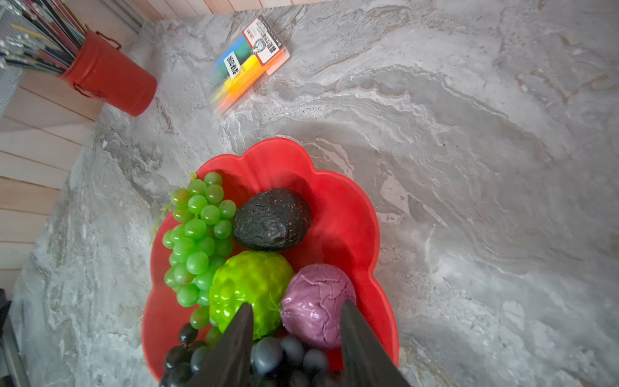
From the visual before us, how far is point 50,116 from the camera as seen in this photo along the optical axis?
0.506 meters

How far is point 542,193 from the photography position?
0.532 feet

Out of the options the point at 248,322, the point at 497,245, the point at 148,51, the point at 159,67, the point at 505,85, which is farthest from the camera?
the point at 148,51

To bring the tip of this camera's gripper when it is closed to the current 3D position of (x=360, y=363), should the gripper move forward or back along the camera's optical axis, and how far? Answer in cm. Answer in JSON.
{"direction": "back", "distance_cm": 2.4}

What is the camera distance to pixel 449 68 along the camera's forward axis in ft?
0.695

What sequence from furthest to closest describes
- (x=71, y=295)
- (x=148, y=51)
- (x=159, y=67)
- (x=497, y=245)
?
1. (x=148, y=51)
2. (x=159, y=67)
3. (x=71, y=295)
4. (x=497, y=245)

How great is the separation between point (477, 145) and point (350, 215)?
0.408 feet

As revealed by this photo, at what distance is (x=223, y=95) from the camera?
32.5cm

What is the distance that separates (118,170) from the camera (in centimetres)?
43.0

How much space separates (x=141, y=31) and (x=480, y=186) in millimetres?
766

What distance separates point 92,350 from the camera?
33.1 centimetres

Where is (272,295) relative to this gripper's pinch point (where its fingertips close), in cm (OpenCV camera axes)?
(-2.1, 2.7, 7.8)

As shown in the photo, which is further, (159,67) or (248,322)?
(159,67)

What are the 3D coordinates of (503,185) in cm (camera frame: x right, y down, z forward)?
(16.5, -0.4, 17.3)

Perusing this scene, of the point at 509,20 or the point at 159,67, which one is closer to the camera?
the point at 509,20

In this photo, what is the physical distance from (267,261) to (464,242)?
16.3 centimetres

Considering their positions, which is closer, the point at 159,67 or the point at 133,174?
the point at 133,174

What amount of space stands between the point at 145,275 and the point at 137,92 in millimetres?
322

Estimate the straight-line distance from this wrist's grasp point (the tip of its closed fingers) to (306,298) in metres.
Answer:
0.065

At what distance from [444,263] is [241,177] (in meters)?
0.206

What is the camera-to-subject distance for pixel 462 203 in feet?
0.594

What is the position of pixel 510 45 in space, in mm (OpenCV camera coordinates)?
(192, -121, 194)

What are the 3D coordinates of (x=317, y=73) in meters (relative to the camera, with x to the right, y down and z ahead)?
(0.026, -0.141, 0.279)

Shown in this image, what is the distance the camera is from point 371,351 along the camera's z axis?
6.7 cm

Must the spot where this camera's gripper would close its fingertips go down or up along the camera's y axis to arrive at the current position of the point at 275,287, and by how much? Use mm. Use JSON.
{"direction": "down", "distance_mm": 23}

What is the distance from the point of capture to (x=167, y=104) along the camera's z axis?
41.3 cm

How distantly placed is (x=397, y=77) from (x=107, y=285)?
1.667ft
